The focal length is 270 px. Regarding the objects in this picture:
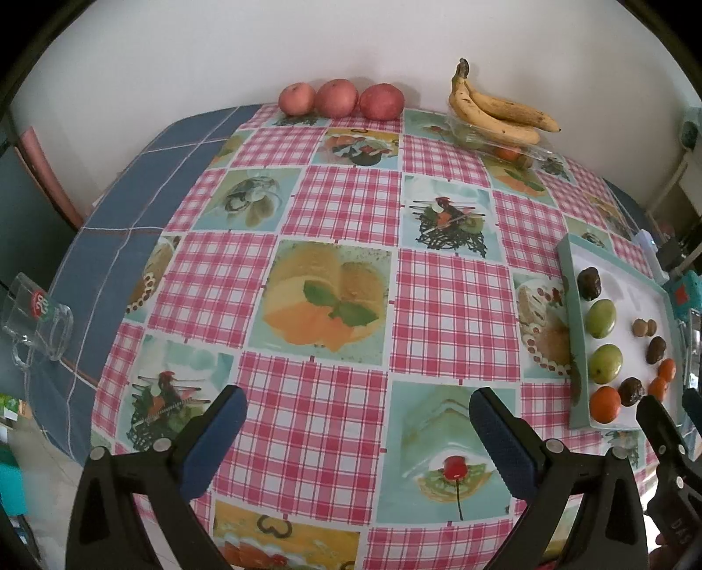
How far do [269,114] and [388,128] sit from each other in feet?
0.78

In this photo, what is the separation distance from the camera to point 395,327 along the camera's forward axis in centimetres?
22.5

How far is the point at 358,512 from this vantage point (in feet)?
0.51

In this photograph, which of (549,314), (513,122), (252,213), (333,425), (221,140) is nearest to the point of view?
(333,425)

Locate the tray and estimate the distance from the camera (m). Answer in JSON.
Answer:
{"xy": [575, 316], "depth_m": 0.211}

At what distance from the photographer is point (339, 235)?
26.6cm

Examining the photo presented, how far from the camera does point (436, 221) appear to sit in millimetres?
279

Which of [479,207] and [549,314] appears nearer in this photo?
[549,314]

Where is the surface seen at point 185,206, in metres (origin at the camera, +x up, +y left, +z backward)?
(0.137, 0.228, -0.290)

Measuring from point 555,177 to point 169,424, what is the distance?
65.0cm

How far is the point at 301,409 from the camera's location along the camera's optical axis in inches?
7.54

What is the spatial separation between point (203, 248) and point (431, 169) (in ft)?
0.98

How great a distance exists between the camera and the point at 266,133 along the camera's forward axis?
0.36m

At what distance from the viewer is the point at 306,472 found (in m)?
0.17

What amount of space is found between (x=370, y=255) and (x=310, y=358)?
112mm

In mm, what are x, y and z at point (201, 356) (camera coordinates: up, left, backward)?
(-42, 136, -207)

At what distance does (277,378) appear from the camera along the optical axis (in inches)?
7.99

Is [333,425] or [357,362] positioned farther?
[357,362]
